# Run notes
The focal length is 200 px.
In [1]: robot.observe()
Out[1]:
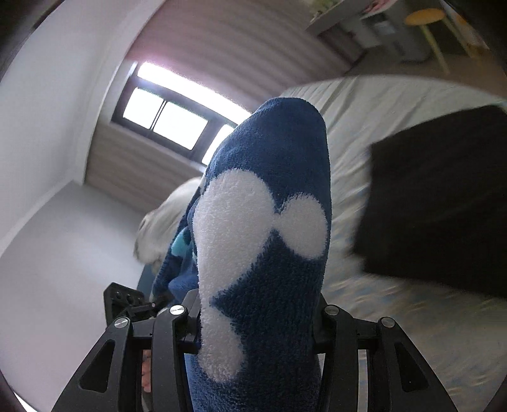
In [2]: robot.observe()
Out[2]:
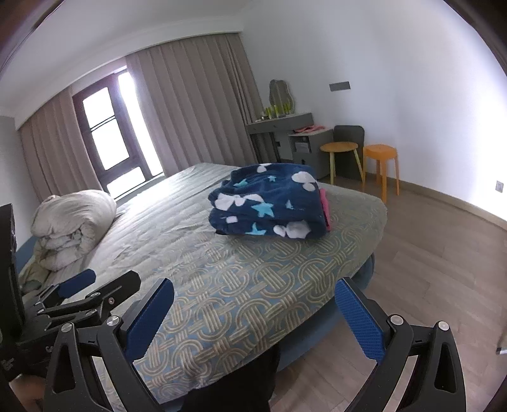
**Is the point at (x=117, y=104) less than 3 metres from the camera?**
Yes

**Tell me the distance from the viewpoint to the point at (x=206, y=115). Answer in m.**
2.19 metres

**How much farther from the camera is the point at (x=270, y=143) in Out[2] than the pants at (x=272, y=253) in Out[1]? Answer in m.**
2.71 metres

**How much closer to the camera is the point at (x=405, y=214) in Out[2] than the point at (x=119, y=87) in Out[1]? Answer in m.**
0.29 metres

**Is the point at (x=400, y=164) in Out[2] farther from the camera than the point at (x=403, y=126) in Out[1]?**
Yes

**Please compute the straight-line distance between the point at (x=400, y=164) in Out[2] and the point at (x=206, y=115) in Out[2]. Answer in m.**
2.27 metres

